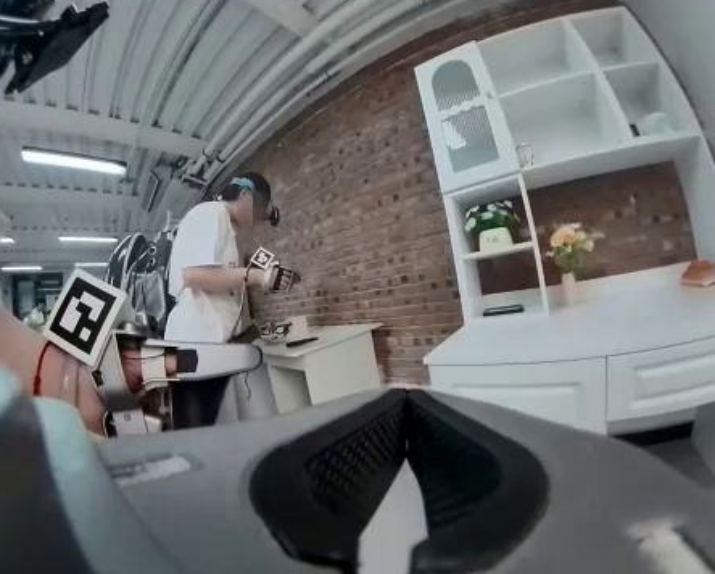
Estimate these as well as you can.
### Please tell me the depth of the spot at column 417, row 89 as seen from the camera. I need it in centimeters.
116.1 cm

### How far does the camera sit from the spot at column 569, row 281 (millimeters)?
665 mm

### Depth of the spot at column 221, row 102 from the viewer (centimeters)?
193.8 cm

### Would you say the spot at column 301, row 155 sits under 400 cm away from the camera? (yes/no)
yes

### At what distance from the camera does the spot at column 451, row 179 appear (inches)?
31.2 in

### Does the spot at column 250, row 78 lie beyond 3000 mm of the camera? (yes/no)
no

